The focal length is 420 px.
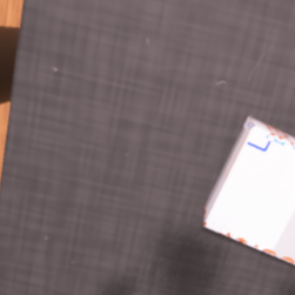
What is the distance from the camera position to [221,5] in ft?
0.665

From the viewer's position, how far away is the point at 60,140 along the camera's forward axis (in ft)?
0.761

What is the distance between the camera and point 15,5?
1011mm

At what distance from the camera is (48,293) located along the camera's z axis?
0.840 feet

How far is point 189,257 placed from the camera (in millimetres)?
238

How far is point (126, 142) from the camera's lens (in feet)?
0.745
